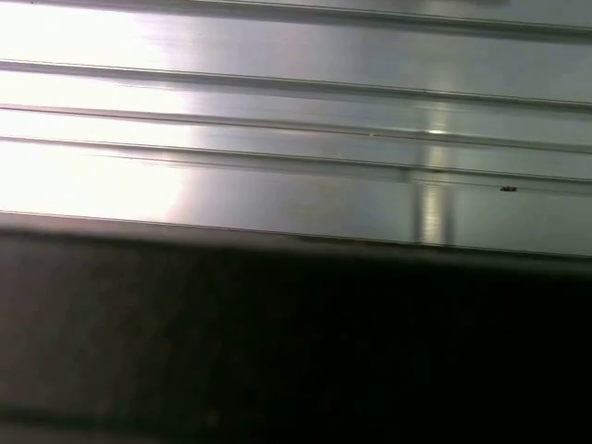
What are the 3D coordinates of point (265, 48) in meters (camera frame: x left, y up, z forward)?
(0.015, 0.092, 0.189)

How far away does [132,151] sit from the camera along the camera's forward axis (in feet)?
0.648

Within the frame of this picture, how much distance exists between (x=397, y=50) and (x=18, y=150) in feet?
0.684

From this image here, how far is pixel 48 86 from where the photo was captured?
0.194m

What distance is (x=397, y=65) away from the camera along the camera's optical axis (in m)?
0.188

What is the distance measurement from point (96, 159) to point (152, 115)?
0.127 ft

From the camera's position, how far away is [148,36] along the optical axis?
0.190 m

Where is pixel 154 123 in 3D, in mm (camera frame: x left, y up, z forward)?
(75, 55, 196)

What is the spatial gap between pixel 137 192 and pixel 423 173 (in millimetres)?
154

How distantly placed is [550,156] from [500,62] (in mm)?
57

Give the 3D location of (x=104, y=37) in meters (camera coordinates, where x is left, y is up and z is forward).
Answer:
(0.099, 0.099, 0.190)

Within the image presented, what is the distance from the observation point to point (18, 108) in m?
0.196

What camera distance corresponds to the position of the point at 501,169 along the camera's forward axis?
0.195 metres

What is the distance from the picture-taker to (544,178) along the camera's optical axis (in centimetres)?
19.5

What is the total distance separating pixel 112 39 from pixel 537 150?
23.3cm

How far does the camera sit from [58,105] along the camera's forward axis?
0.639 ft

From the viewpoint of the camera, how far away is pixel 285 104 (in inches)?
7.61

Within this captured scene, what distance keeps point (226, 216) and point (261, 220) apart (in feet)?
0.062
